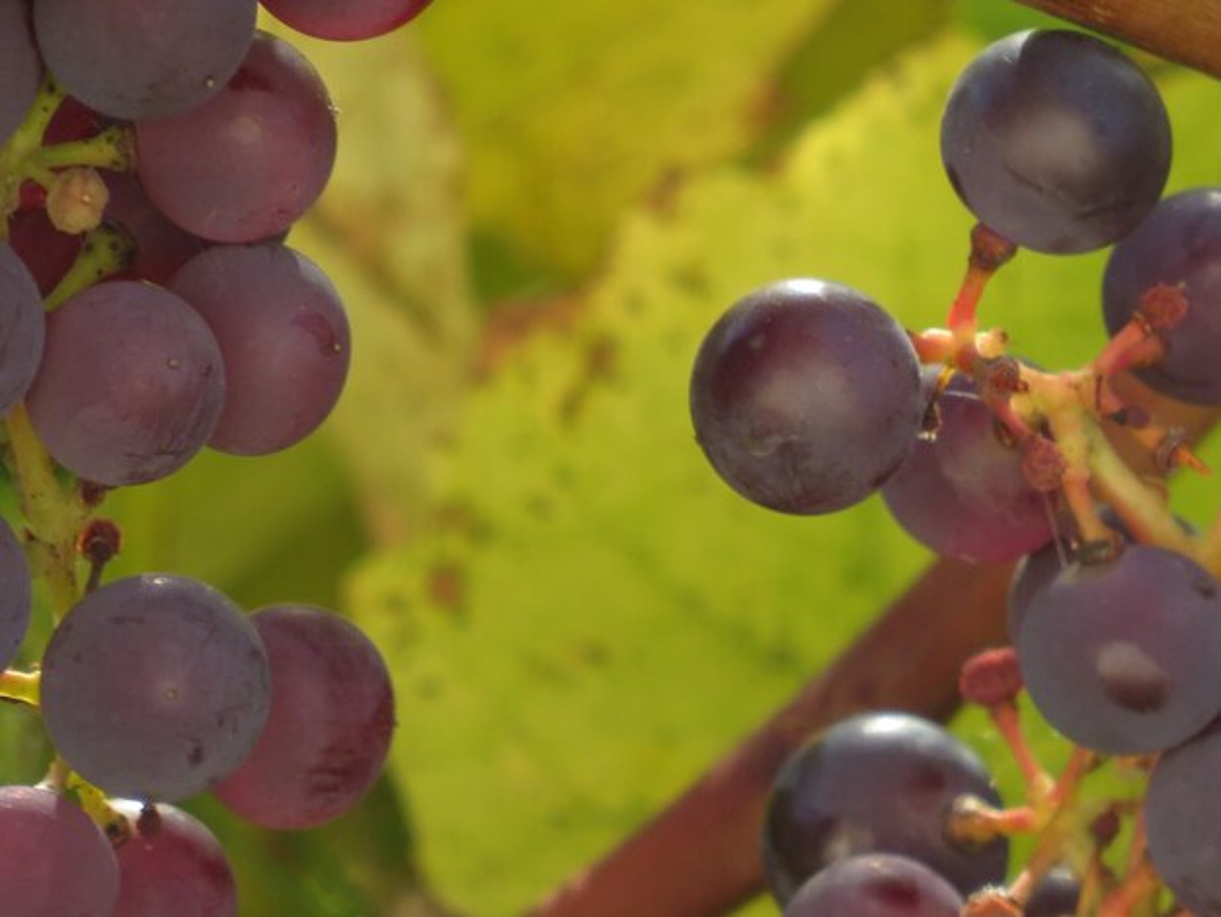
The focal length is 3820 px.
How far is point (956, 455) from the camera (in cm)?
24.4
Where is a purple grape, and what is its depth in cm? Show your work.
Pixel: (876, 802)
Endpoints: (767, 810), (995, 793)
Size in pixels = sqrt((995 - 767)**2 + (810 - 793)**2) = 229 px
True size ~ 1.6 cm
Depth = focal length * true size / size in pixels = 3820 * 1.6 / 229 = 26.7 cm
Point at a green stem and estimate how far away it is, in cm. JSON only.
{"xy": [90, 153], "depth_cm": 22.3}
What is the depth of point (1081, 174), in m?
0.23
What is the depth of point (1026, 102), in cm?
23.2
